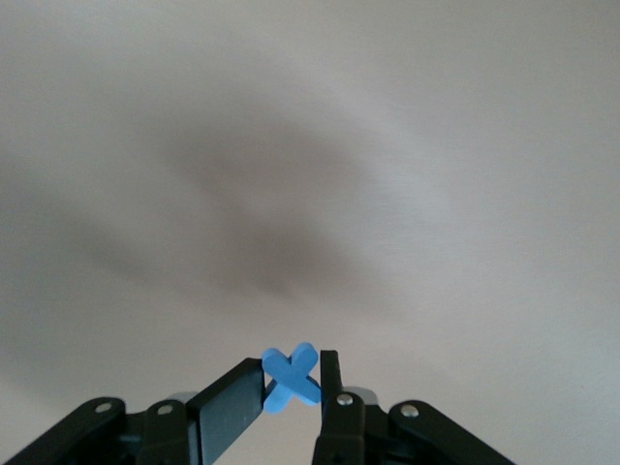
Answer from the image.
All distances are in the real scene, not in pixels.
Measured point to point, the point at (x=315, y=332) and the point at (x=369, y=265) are 0.057 m apart.
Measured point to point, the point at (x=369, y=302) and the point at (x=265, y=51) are 0.165 m apart.
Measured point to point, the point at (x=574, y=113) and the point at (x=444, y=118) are 0.077 m apart.
